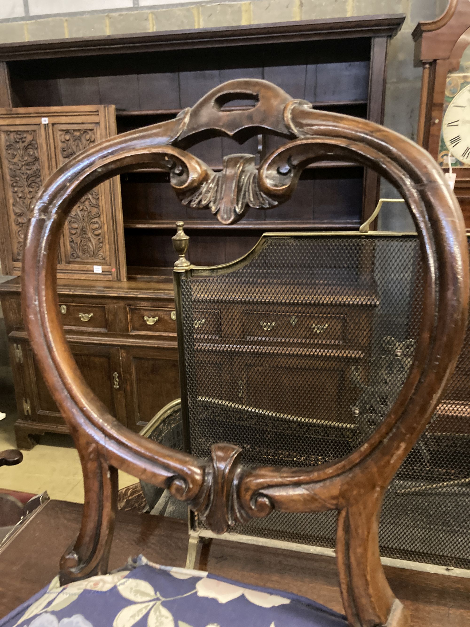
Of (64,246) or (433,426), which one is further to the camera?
(64,246)

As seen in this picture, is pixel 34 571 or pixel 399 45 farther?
pixel 399 45

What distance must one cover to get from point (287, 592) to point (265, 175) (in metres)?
0.42

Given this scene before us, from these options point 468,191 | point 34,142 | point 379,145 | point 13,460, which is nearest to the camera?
point 379,145

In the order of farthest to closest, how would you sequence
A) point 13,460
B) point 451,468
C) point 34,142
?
point 34,142, point 13,460, point 451,468

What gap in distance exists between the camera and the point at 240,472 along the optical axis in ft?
1.31

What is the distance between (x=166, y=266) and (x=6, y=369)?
1293 mm

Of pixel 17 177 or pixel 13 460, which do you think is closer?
pixel 13 460

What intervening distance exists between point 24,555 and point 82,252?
66.1 inches

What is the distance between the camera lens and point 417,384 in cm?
33

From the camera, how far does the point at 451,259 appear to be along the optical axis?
32 centimetres

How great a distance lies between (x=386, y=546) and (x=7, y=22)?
2955 millimetres

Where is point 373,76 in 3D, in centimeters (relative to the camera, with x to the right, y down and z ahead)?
(57, -97, 183)

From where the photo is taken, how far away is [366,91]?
2.14 metres

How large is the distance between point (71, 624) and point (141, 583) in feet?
0.25

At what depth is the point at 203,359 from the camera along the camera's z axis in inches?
33.6

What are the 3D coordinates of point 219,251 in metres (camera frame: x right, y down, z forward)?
(-0.09, -0.34, 2.48)

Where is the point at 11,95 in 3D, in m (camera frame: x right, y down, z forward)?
(-1.10, -1.07, 2.19)

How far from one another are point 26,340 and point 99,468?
77.5 inches

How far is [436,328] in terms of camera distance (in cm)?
32

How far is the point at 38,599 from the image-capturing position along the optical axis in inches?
18.5

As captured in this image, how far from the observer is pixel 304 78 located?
2180 millimetres

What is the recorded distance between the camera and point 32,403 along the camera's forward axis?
2336mm
